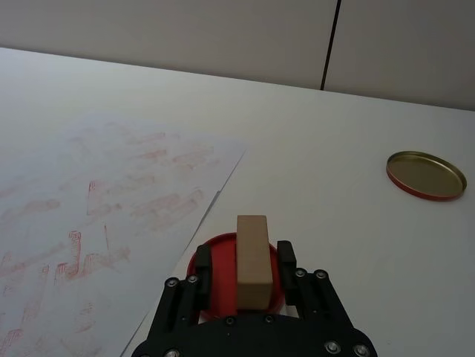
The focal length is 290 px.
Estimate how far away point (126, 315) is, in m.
0.179
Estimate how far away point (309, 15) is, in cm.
36.0
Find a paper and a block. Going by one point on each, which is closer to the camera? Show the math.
Paper: at (102, 211), depth ≈ 24.4 cm
Block: at (253, 253), depth ≈ 16.2 cm
Depths: 16.2 < 24.4
Answer: block
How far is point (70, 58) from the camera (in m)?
0.489
